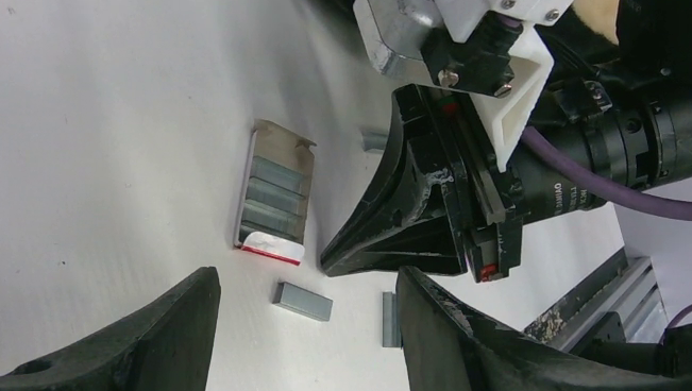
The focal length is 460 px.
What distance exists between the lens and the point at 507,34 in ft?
0.42

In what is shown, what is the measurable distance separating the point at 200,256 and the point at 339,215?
0.10 meters

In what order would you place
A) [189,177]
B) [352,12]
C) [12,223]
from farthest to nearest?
[352,12], [189,177], [12,223]

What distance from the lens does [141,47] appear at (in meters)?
0.23

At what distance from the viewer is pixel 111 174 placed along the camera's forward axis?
7.95 inches

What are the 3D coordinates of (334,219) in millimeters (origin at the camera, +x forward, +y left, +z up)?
(291, 8, -15)

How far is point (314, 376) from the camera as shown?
0.26 metres

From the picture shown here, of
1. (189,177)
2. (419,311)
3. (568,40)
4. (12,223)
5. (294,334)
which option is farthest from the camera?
(568,40)

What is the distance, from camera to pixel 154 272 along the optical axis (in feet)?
0.68

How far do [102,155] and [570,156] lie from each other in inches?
7.88

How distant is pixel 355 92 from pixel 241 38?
0.09 meters

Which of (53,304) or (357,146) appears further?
(357,146)

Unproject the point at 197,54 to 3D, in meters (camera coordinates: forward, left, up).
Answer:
(0.248, 0.081, 0.077)

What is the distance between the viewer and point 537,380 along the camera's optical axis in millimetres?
62

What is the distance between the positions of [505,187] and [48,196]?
183 millimetres

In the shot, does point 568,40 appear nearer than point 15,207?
No

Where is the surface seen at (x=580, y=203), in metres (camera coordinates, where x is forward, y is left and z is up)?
(0.202, -0.099, -0.004)

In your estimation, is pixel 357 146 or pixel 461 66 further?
pixel 357 146

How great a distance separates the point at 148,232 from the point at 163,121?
5.7 cm

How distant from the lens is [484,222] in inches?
8.11

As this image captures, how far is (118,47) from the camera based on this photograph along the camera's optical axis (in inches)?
8.60

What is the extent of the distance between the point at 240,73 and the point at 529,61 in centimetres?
17.0

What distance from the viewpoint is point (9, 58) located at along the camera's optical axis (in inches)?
7.24
